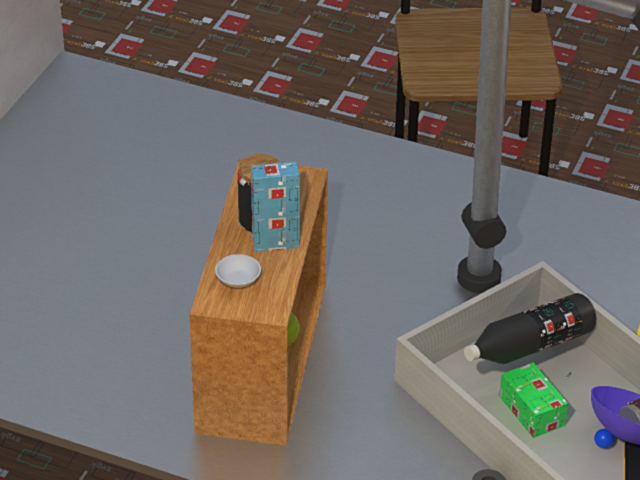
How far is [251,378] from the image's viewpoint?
382.8cm

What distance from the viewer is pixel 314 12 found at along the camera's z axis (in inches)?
255.93

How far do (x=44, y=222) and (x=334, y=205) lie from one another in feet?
2.162

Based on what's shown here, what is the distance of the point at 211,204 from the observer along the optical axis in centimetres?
450.0

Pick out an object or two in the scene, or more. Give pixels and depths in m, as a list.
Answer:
- box (275, 206): 3.812 m
- bottle (534, 330): 3.981 m

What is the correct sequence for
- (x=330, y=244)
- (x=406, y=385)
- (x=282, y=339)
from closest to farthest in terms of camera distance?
1. (x=282, y=339)
2. (x=406, y=385)
3. (x=330, y=244)

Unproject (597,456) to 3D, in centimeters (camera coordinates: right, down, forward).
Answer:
(55.2, 43.1, 392.0)

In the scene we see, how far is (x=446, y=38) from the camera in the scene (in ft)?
18.373

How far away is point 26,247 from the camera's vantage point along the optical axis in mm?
4380

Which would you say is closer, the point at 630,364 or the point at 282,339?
the point at 282,339

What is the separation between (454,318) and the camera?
13.343 feet

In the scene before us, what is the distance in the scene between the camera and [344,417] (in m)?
3.996

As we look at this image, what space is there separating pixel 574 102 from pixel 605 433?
238.5 centimetres

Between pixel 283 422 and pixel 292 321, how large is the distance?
28.1cm

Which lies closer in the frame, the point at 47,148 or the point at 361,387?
the point at 361,387

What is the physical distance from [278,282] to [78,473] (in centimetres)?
134.6

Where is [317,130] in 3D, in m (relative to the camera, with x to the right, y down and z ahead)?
(-0.006, -0.262, 4.713)

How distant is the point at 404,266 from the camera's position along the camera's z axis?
4347mm
